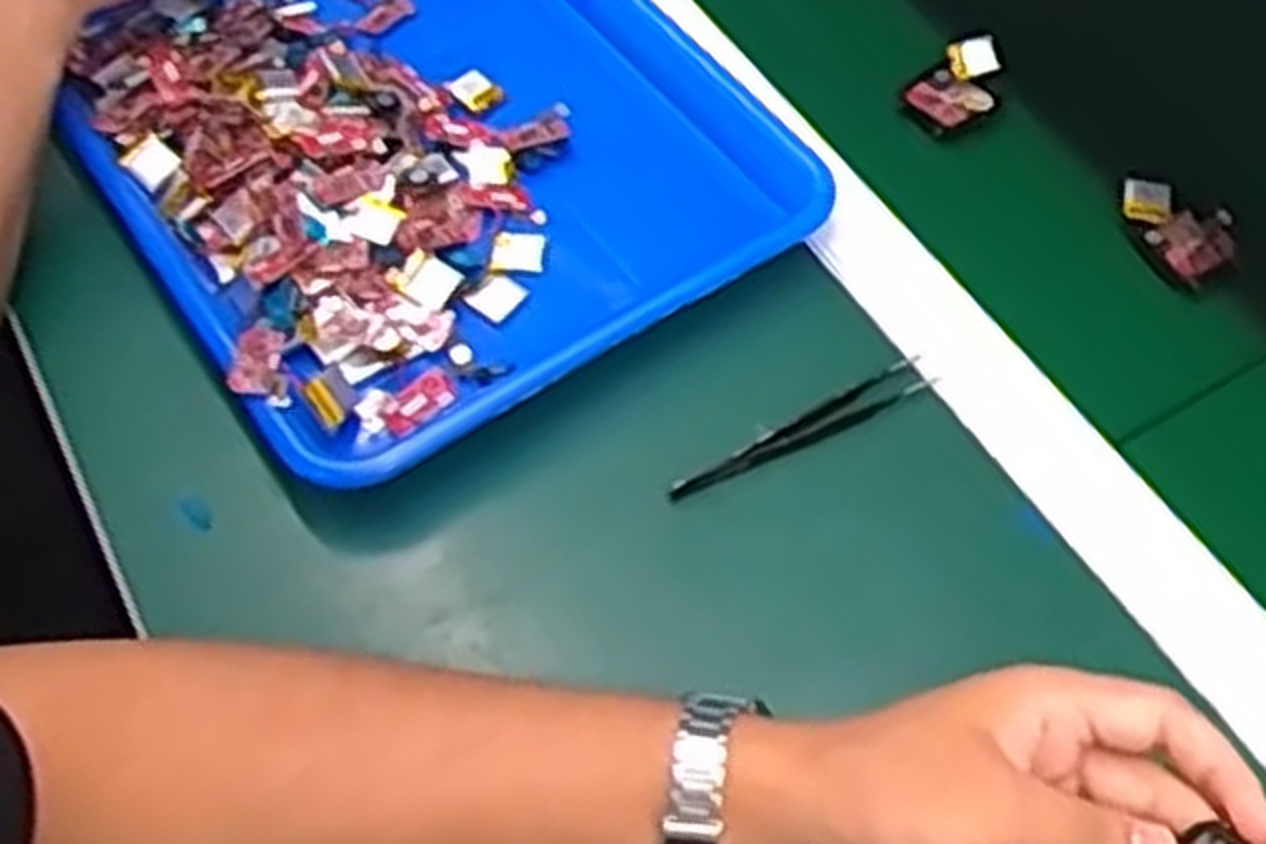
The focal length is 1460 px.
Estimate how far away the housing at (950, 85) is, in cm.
68.8
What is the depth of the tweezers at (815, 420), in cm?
56.6
